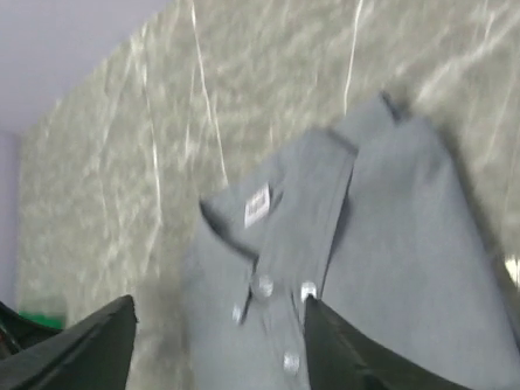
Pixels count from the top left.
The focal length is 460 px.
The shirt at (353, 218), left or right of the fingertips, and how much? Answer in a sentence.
The sideways correction needed to align the end effector with the shirt at (353, 218) is 91 mm right.
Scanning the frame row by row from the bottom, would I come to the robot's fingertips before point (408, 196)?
Yes.
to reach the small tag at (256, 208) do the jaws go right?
yes
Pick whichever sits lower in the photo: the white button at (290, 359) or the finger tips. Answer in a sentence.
In the photo, the white button at (290, 359) appears lower than the finger tips.
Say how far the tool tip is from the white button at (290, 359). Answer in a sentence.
Measured from the fingertips, the white button at (290, 359) is 225 mm away.
